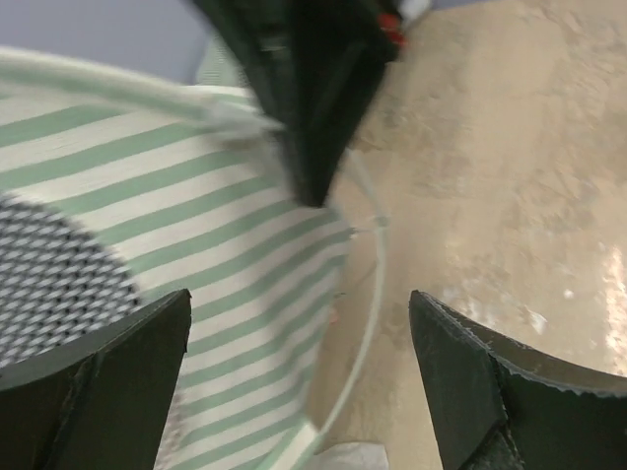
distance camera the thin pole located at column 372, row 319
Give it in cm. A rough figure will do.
49
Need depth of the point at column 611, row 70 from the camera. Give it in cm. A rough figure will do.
52
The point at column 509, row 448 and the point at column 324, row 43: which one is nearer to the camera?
point at column 509, row 448
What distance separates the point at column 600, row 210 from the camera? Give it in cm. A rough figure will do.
45
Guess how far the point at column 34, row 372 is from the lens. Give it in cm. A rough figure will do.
8
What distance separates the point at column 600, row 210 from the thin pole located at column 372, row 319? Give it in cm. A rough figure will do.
31
